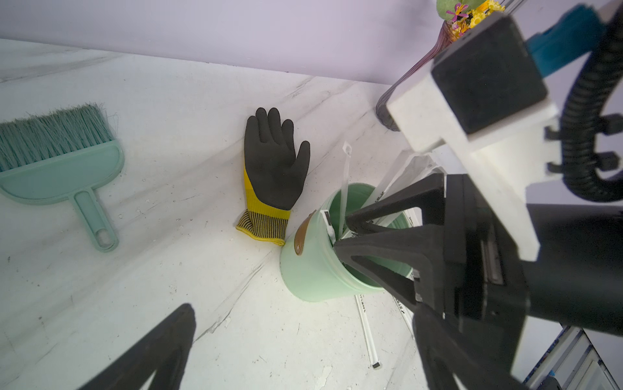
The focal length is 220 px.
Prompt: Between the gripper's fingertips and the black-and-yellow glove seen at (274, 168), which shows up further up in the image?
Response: the black-and-yellow glove seen at (274, 168)

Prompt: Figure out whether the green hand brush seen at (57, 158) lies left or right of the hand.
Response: left

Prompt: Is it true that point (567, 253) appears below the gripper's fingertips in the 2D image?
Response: no

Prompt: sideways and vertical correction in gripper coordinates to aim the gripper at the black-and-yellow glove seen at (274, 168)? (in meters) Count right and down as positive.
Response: -0.055, 0.046

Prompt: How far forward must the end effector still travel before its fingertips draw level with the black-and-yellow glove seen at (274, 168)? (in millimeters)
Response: 286

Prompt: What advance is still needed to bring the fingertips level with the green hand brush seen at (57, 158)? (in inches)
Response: 7.6

